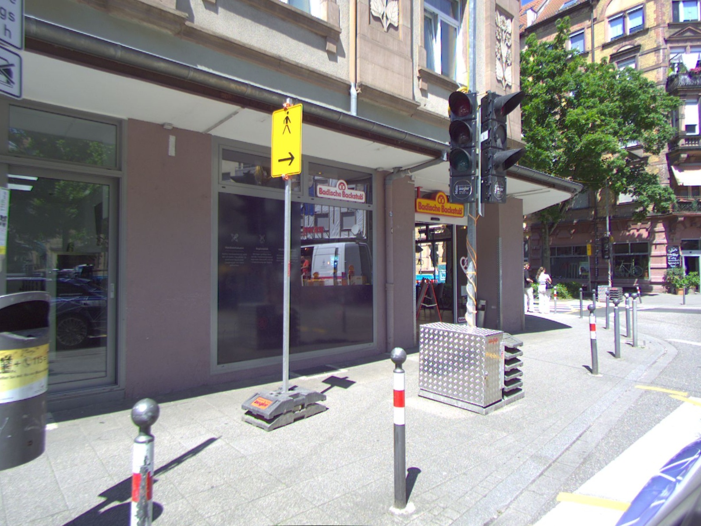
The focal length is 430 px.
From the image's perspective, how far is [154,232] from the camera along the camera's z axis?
4.74 m

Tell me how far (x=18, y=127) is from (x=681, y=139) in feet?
102

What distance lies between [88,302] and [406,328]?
638 centimetres

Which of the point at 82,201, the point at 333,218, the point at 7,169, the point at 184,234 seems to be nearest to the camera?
the point at 7,169

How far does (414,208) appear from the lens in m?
8.47

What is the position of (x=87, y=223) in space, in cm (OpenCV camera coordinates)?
(-273, -39, 434)

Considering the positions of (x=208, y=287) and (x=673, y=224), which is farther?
(x=673, y=224)

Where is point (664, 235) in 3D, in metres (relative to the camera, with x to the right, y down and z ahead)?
(18.14, -1.55, 26.56)

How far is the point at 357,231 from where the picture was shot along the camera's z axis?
695 cm

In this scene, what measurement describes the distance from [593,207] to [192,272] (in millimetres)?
30341

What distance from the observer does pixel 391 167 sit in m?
6.85

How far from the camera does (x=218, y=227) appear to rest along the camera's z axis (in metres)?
5.26

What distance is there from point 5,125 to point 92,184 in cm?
149

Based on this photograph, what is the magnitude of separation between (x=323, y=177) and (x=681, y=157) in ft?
90.8

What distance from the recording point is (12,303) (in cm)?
773

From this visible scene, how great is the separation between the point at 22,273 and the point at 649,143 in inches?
1016

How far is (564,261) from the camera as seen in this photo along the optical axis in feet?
101

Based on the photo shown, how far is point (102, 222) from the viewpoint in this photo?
438 centimetres

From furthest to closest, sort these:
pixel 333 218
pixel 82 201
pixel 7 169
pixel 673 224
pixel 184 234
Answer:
pixel 673 224
pixel 333 218
pixel 184 234
pixel 82 201
pixel 7 169

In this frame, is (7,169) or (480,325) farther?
(480,325)

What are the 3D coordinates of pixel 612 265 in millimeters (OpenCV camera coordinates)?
(16298, 141, 28432)

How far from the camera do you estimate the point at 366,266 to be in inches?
275
